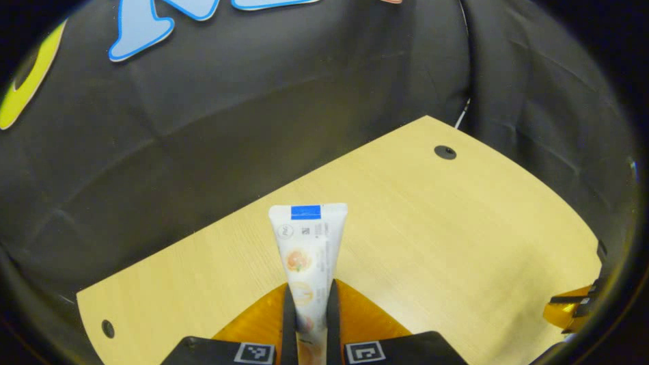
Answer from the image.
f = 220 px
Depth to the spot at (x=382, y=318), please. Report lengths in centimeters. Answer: 8.6 centimeters.
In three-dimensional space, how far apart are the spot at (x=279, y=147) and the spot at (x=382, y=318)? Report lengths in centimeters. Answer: 38.4 centimeters.
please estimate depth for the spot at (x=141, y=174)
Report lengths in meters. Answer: 0.277 meters.
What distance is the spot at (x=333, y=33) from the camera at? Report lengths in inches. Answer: 12.6 inches.
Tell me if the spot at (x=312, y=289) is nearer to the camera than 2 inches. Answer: No.
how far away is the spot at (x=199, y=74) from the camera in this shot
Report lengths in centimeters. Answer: 25.7 centimeters.
